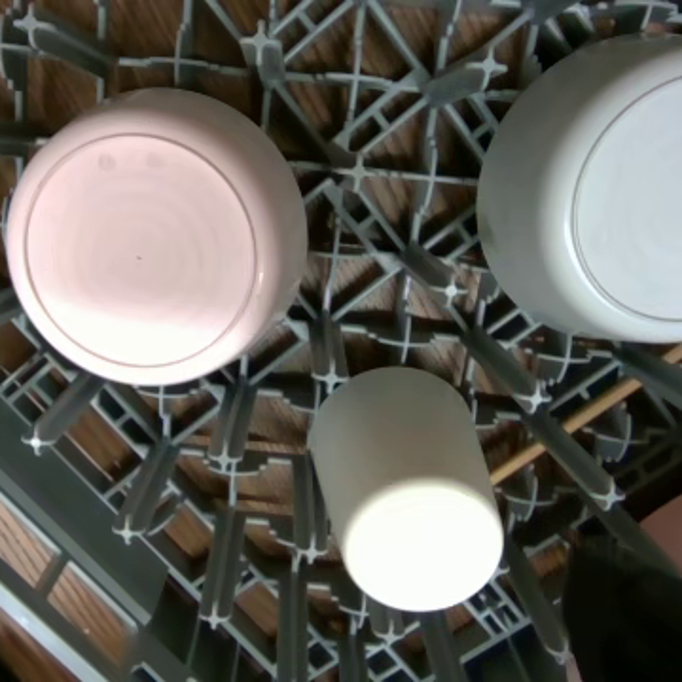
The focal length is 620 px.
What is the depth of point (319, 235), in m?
0.286
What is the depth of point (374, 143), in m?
0.270
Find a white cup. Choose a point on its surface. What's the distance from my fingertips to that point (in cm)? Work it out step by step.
Where the fingertips would meet: at (267, 560), depth ≈ 9.5 cm
White cup: at (398, 463), depth ≈ 21.6 cm
Ahead = object depth - fingertip depth = 21.6 - 9.5 = 12.1 cm
Right of the fingertips ≈ 4.5 cm
Down from the fingertips ≈ 0.9 cm
Distance = √(ahead² + right² + down²) = √(12.1² + 4.5² + 0.9²) = 12.9 cm
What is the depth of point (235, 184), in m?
0.202
